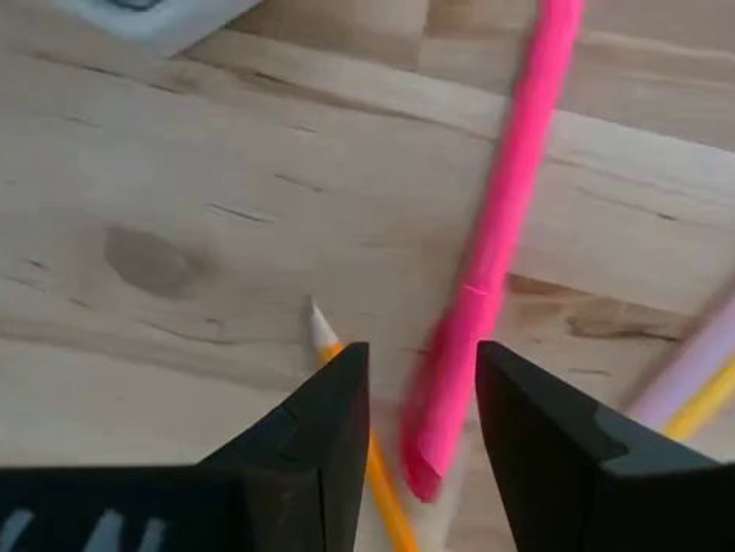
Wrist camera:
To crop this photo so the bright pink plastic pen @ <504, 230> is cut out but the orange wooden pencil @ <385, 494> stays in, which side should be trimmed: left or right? right
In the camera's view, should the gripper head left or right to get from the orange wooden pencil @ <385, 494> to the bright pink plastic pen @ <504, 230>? right
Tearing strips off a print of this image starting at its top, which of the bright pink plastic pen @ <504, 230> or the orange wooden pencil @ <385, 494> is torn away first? the bright pink plastic pen
